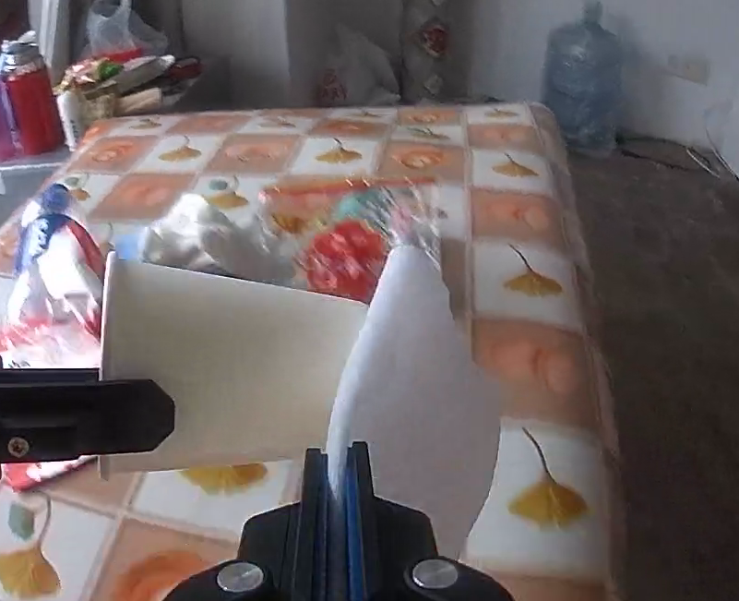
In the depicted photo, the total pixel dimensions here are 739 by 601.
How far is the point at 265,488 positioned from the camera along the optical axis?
320mm

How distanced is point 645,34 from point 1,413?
2.032 metres

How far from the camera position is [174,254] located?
36.8 centimetres

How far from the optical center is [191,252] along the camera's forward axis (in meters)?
0.372

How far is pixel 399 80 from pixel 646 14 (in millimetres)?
880

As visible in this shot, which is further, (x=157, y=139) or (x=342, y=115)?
(x=342, y=115)

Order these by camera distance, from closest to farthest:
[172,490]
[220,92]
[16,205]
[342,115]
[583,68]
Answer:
[172,490] → [342,115] → [16,205] → [220,92] → [583,68]

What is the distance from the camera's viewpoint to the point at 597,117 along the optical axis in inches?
65.15

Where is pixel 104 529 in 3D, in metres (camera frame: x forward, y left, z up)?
(0.291, 0.156, -0.135)

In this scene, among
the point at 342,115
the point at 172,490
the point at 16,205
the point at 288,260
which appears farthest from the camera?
the point at 16,205

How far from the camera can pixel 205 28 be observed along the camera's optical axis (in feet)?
4.257

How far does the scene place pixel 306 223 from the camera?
1.368 feet

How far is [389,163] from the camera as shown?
61.2 cm

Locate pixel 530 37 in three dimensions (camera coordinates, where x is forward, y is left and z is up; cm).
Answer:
(167.7, -53.9, 86.4)

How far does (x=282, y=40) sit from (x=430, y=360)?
133.9cm

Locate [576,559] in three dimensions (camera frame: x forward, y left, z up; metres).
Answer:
(0.279, -0.118, -0.142)

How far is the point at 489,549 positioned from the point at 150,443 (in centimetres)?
21.6

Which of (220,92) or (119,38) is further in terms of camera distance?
(220,92)

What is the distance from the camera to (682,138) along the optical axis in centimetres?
180.6

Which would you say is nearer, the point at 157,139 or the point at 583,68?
the point at 157,139

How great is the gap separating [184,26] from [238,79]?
8.23 inches

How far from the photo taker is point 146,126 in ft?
2.398

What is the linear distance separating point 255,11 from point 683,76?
56.73 inches
